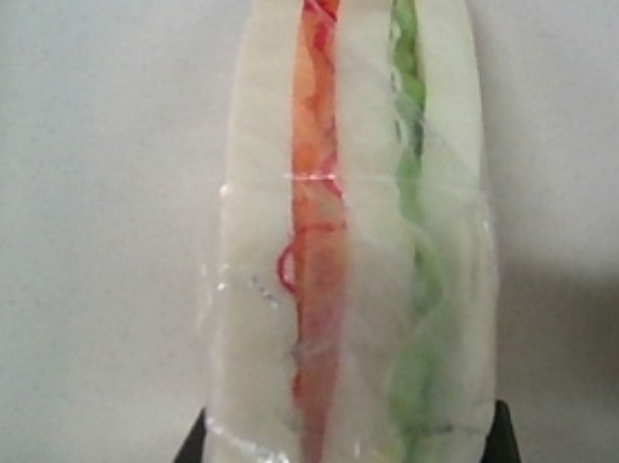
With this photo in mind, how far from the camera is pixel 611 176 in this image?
0.191 m

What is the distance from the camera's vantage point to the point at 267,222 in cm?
14.4

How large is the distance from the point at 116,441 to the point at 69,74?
0.089 metres

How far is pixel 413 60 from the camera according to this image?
0.525ft

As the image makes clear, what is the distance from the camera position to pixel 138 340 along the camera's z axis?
0.705ft

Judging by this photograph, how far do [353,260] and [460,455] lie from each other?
3.5 centimetres

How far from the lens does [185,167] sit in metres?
0.208

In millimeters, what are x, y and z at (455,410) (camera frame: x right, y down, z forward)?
(24, 29, 141)

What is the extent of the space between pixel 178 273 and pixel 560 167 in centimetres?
9.3

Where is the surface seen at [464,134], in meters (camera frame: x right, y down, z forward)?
(0.028, -0.018, 0.153)

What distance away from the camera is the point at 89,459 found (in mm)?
221

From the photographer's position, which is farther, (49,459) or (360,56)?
(49,459)

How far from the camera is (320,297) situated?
139 millimetres

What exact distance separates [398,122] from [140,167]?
80 mm

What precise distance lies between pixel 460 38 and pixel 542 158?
4.5 cm

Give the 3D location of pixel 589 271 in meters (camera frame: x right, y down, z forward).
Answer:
(0.064, 0.009, 0.195)

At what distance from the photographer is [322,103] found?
15.3 centimetres

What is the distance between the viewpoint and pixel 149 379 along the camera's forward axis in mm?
216

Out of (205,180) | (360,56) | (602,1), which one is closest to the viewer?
(360,56)

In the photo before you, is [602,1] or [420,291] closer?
[420,291]

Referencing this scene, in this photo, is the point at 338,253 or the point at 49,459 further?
the point at 49,459

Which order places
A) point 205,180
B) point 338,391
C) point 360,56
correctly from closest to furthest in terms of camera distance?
point 338,391, point 360,56, point 205,180
